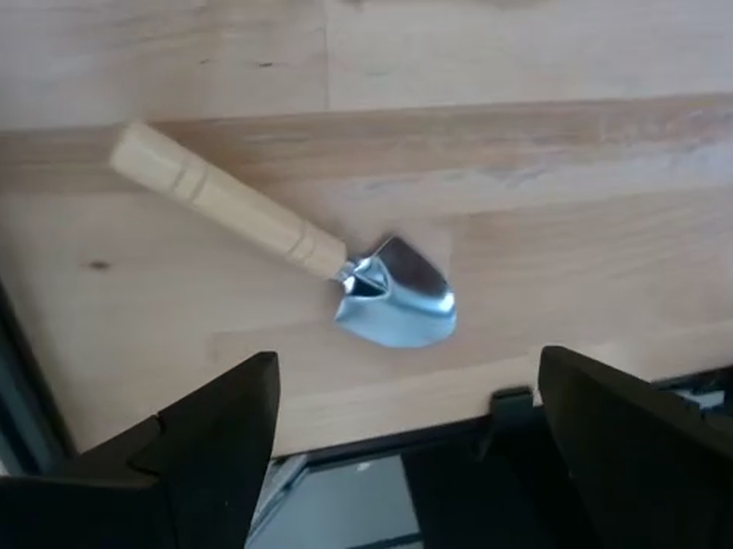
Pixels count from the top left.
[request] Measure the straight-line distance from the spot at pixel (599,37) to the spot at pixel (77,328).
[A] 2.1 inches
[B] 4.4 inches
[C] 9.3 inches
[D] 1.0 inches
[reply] [C]
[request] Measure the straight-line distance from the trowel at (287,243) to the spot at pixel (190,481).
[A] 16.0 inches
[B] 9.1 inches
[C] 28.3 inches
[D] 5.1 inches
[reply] [D]
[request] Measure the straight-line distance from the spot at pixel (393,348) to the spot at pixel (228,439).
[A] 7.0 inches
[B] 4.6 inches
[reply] [A]
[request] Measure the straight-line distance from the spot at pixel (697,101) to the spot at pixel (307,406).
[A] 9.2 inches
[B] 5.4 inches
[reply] [A]
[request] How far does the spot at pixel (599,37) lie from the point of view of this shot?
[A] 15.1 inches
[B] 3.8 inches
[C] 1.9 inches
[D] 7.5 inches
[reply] [D]
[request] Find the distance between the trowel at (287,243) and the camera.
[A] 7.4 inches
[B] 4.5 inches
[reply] [A]
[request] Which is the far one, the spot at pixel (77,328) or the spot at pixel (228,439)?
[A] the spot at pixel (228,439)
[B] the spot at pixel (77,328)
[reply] [B]
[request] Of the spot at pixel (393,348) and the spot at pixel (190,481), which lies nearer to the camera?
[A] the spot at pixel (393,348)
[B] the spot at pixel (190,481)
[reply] [B]
